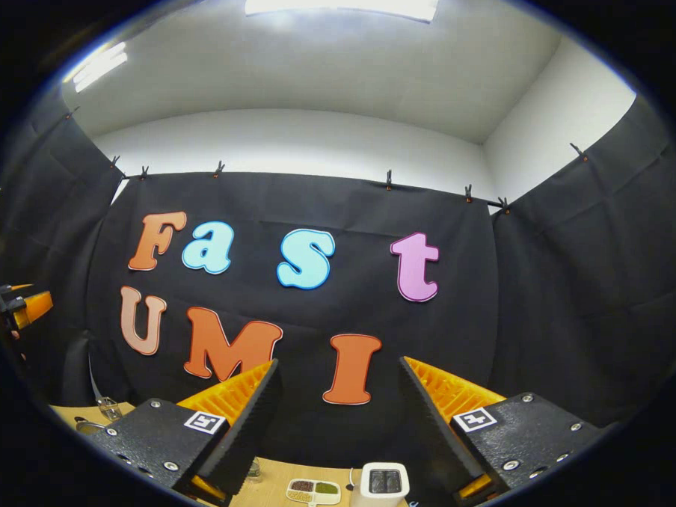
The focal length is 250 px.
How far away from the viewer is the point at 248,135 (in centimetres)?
165.6

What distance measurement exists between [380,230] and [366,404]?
0.578m

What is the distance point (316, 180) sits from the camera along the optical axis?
781 mm

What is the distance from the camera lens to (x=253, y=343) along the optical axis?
61.8cm

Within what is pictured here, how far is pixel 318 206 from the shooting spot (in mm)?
753

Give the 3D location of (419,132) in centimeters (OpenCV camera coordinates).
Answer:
(66.5, -114.1, 173.6)

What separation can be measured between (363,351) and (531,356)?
540 mm

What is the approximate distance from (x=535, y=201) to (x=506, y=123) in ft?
4.242

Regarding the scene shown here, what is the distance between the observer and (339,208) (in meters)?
0.753

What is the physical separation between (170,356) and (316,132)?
6.077ft

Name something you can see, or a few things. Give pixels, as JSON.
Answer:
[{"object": "wooden table", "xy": [277, 497]}, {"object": "small divided dish", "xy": [313, 491]}, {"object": "white boxy appliance", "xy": [384, 485]}]

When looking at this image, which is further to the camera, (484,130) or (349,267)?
(484,130)

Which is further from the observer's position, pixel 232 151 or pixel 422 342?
pixel 232 151

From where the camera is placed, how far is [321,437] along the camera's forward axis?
501mm

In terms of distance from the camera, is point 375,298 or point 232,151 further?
point 232,151

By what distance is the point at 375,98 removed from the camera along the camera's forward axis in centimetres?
160.2

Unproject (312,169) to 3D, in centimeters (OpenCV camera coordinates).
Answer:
(-16.6, -65.9, 160.1)

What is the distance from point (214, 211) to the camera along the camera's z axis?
2.443 feet
